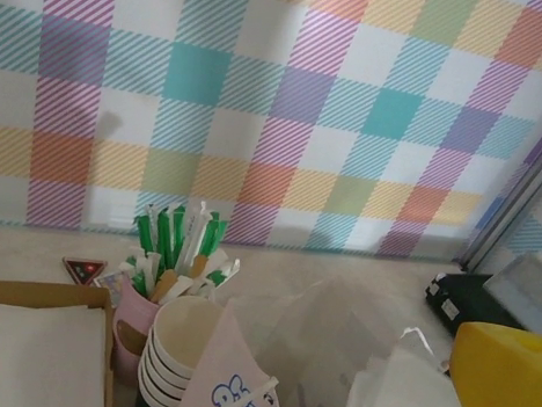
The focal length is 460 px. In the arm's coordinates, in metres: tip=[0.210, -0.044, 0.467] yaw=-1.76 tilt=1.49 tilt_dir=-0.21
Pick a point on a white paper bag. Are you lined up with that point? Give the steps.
White paper bag: pixel (228, 376)
Going straight down, the gripper lands: below the image
Gap right in the image ≈ 0.058 m
Gap up in the image ≈ 0.131 m
Image right, in the arm's axes = (cos(yaw), sin(yaw)) = (cos(-1.76), sin(-1.76)) = (-0.188, -0.982)
Image up, in the arm's axes = (-sin(yaw), cos(yaw)) = (0.982, -0.188)
Move = gap right × image right + gap up × image up = 0.058 × (-0.188, -0.982) + 0.131 × (0.982, -0.188) = (0.118, -0.082) m
New position = tip + move = (0.210, -0.044) + (0.118, -0.082) = (0.328, -0.126) m
Length of the move = √(0.118² + (-0.082)²) = 0.144 m
Lined up (within 0.02 m)? 0.144 ≥ 0.02, so no
